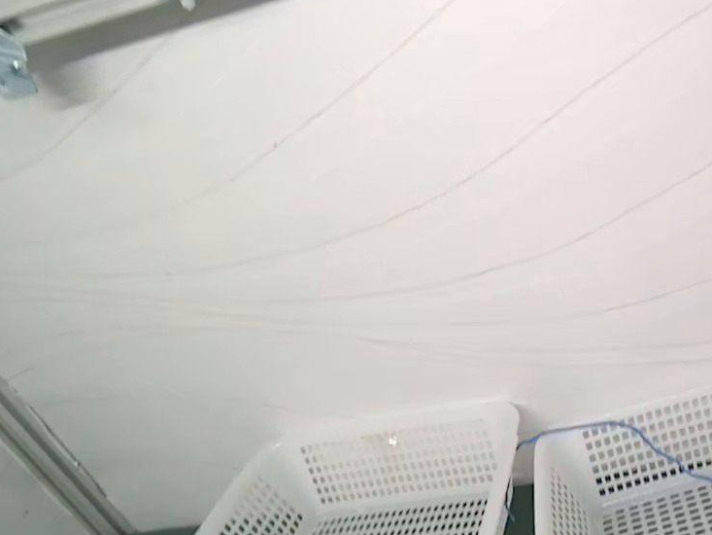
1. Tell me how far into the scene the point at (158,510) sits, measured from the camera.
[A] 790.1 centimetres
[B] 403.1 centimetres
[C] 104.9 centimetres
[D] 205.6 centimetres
[C]
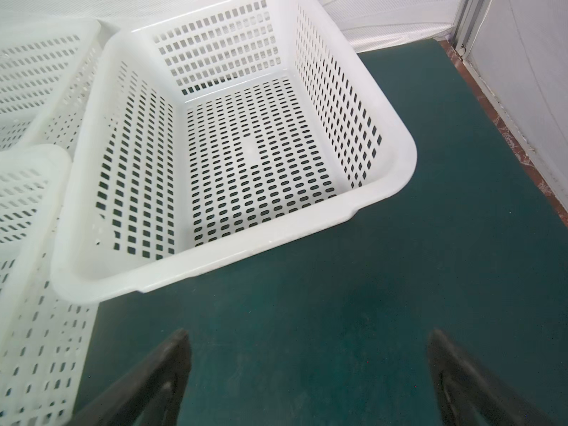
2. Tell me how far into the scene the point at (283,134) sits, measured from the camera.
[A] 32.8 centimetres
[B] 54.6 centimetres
[A]
